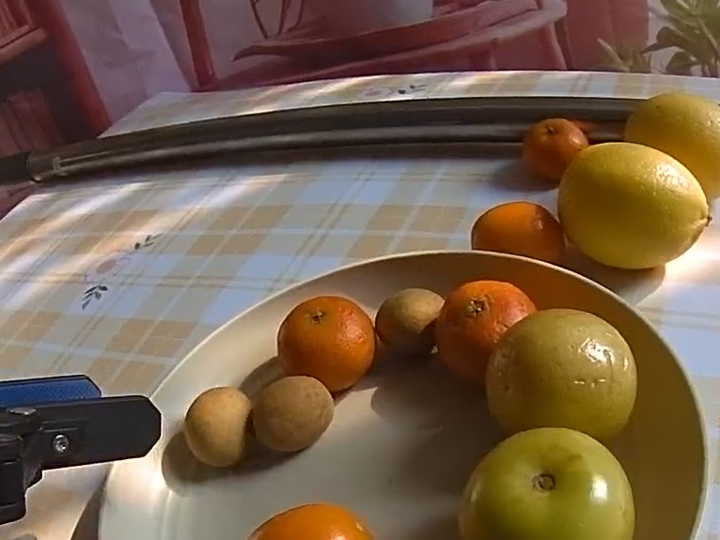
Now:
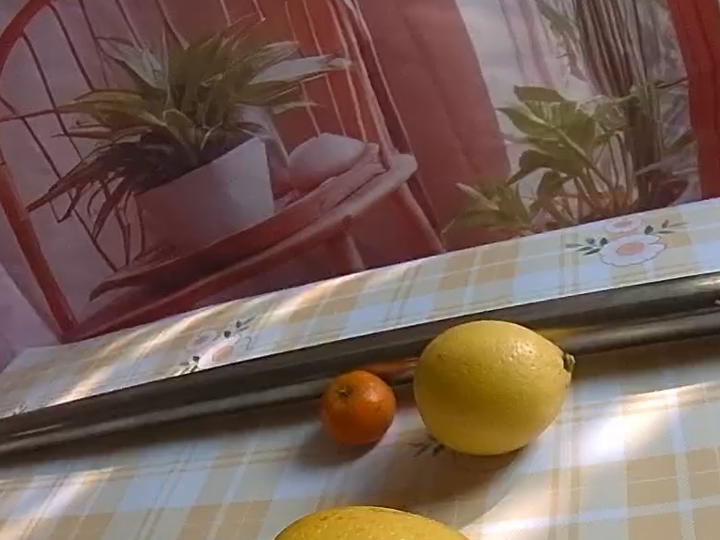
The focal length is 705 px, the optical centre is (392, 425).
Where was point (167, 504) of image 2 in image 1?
[353, 202]
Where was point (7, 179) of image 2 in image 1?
out of view
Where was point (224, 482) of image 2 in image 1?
[414, 191]
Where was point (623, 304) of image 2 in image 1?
out of view
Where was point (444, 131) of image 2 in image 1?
out of view
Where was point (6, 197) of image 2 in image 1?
out of view
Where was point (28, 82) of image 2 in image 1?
out of view
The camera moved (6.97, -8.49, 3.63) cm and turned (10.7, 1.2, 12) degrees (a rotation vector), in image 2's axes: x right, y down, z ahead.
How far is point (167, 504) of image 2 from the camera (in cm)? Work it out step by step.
Match in image 1: (353, 202)
Lens distortion: too large to triangulate
Depth ≈ 35.0 cm
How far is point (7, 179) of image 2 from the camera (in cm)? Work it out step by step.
Match in image 1: out of view, so can't triangulate
Depth ≈ 58.1 cm
